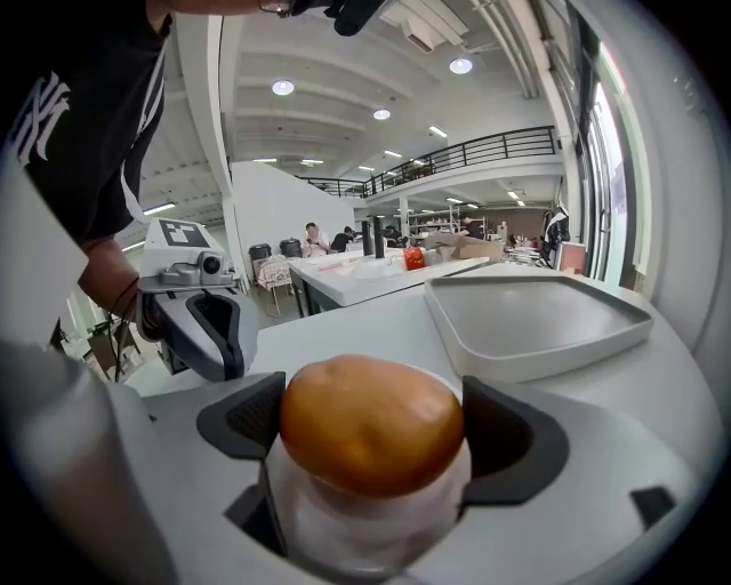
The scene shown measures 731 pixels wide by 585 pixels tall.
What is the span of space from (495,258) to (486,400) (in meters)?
0.731

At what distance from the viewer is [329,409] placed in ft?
0.233

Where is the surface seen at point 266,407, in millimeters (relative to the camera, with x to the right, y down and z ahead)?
(-51, 59, 70)

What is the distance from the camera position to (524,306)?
0.230 m

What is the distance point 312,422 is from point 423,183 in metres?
6.226

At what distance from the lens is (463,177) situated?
12.964 ft

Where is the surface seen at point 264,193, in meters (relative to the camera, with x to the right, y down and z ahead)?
(-2.670, -2.559, 3.763)

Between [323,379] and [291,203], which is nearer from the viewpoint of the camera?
[323,379]

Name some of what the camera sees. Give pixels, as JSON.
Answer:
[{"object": "grey rectangular tray", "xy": [537, 314]}, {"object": "small white plate", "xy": [377, 528]}]

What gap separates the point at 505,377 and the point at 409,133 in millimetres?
6512

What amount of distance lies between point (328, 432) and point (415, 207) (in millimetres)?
7046

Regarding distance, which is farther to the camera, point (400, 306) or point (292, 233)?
point (292, 233)

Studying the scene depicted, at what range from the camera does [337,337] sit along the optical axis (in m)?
0.241

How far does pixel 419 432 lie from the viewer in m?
0.061

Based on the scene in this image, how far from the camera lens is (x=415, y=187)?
5123 mm

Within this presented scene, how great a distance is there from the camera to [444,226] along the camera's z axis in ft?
16.979

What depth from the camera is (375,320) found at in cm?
28.0

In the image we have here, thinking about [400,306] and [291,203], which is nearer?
[400,306]
